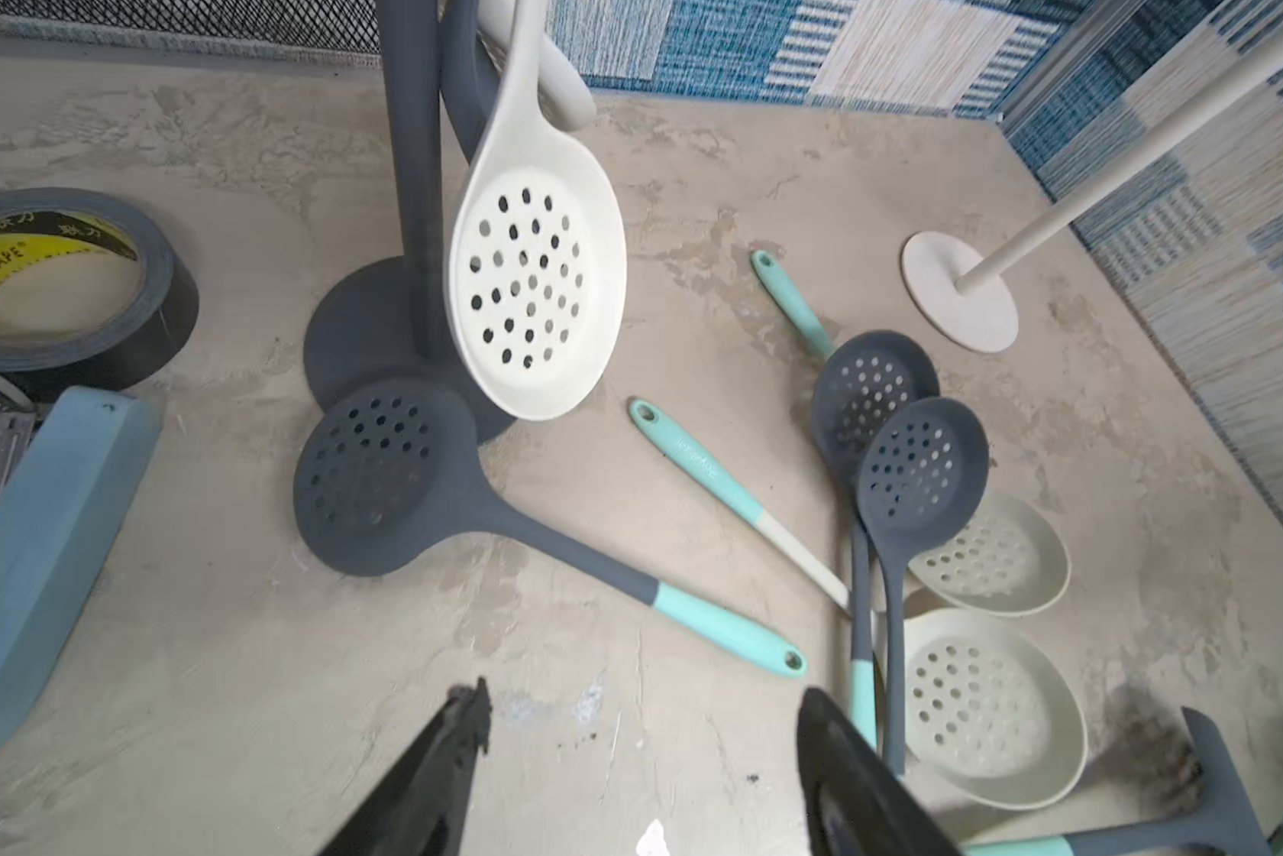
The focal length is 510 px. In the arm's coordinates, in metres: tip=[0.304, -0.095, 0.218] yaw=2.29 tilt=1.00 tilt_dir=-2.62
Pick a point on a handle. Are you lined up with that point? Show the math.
Handle: at (662, 430)
Spot straight below the gripper: (531, 717)
Gap right in the image ≈ 0.069 m
Gap up in the image ≈ 0.158 m
Image right, in the arm's axes = (cos(yaw), sin(yaw)) = (cos(2.29), sin(2.29)) = (-0.659, 0.752)
Image up, in the arm's axes = (-sin(yaw), cos(yaw)) = (-0.752, -0.659)
Move = gap right * image right + gap up * image up = 0.069 * (-0.659, 0.752) + 0.158 * (-0.752, -0.659) = (-0.164, -0.052) m
Target = tip + move = (0.304, -0.095) + (-0.164, -0.052) = (0.140, -0.147) m
Distance to move = sqrt((-0.164)^2 + (-0.052)^2) = 0.172 m
Lined up (within 0.02 m)? 0.172 >= 0.02, so no
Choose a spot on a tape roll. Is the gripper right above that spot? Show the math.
Tape roll: at (87, 214)
Spot straight below the gripper: (531, 717)
Gap right in the image ≈ -0.259 m
Gap up in the image ≈ 0.222 m
Image right, in the arm's axes = (cos(yaw), sin(yaw)) = (cos(2.29), sin(2.29)) = (-0.659, 0.752)
Image up, in the arm's axes = (-sin(yaw), cos(yaw)) = (-0.752, -0.659)
Move = gap right * image right + gap up * image up = -0.259 * (-0.659, 0.752) + 0.222 * (-0.752, -0.659) = (0.004, -0.341) m
Target = tip + move = (0.304, -0.095) + (0.004, -0.341) = (0.308, -0.436) m
Distance to move = sqrt(0.004^2 + (-0.341)^2) = 0.341 m
Lined up (within 0.02 m)? 0.341 >= 0.02, so no
